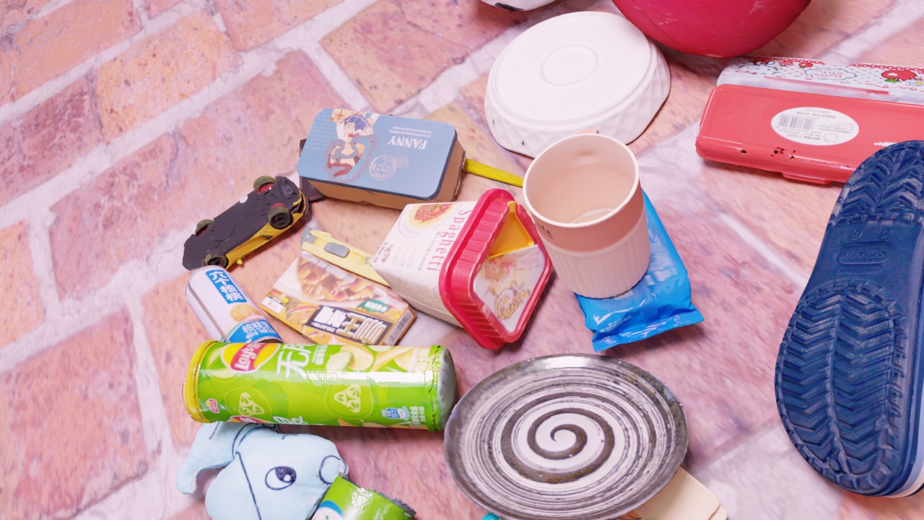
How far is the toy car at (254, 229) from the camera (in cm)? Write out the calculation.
Edges: (185, 267), (296, 185)
Real size across the line of sight ≈ 15.7 cm
Size in pixels = √((296 − 185)² + (267 − 185)²) = 138 px
Focal length ≈ 660 px
Depth = focal length × real size / size in pixels = 660 × 15.7 / 138 = 75.1 cm
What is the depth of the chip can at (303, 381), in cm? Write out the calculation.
Edges: (184, 382), (457, 389)
Real size across the line of sight ≈ 23.1 cm
Size in pixels = √((457 − 184)² + (389 − 382)²) = 273 px
Depth = focal length × real size / size in pixels = 660 × 23.1 / 273 = 55.8 cm
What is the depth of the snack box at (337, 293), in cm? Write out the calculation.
Edges: (275, 282), (400, 337)
Real size across the line of sight ≈ 13.4 cm
Size in pixels = √((400 − 275)² + (337 − 282)²) = 137 px
Depth = focal length × real size / size in pixels = 660 × 13.4 / 137 = 64.6 cm
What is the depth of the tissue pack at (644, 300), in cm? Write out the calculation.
Edges: (643, 192), (690, 325)
Real size across the line of sight ≈ 12.2 cm
Size in pixels = √((690 − 643)² + (325 − 192)²) = 141 px
Depth = focal length × real size / size in pixels = 660 × 12.2 / 141 = 57.1 cm
